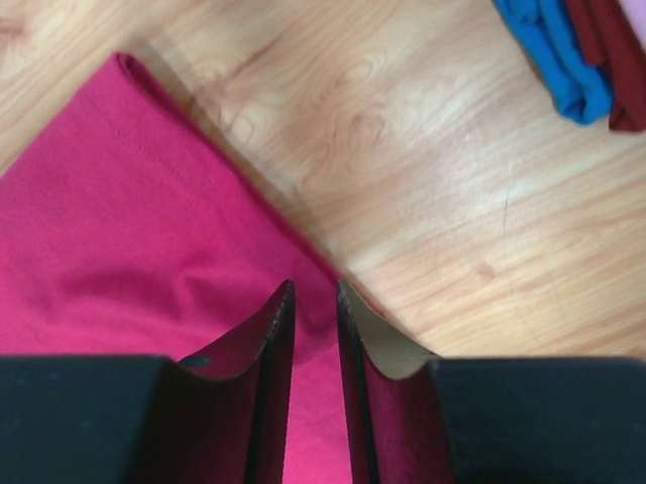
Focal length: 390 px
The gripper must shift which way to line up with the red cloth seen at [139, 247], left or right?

left

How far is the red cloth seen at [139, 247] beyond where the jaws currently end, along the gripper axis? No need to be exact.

about 2 cm

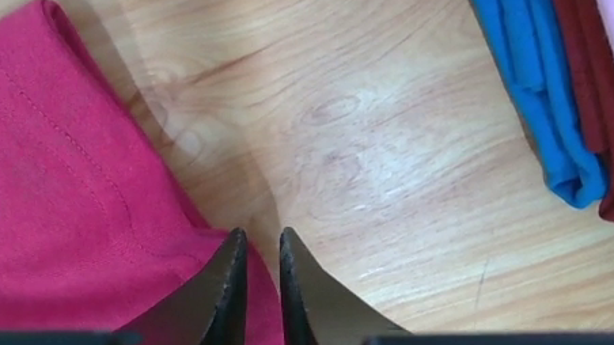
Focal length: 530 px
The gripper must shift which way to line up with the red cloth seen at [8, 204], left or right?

left

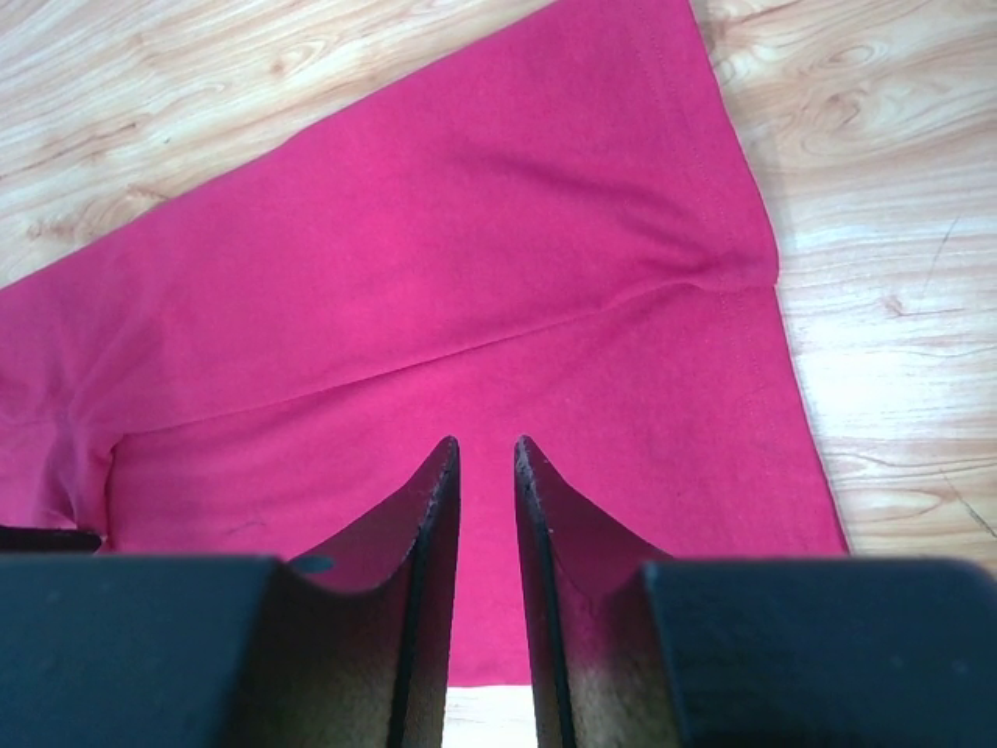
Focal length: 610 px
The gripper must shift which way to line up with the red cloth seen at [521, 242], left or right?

right

